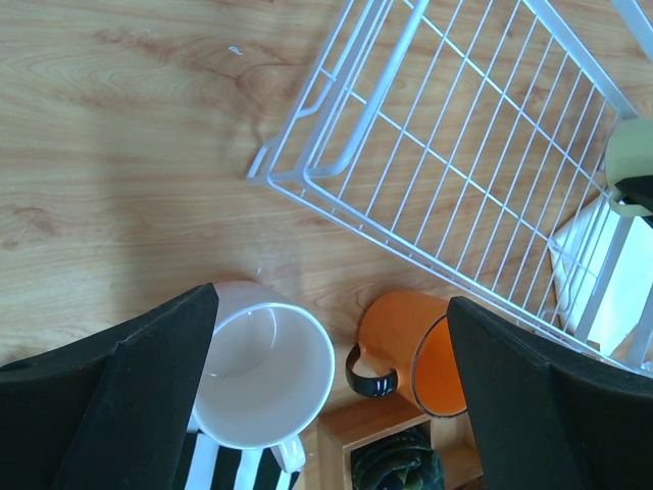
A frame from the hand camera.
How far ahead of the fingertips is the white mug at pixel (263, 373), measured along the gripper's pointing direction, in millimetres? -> 38 millimetres
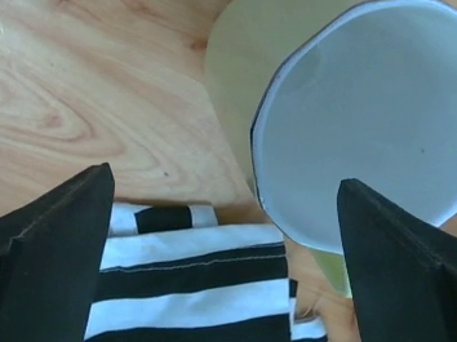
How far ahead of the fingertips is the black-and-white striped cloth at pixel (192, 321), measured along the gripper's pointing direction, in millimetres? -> 6 millimetres
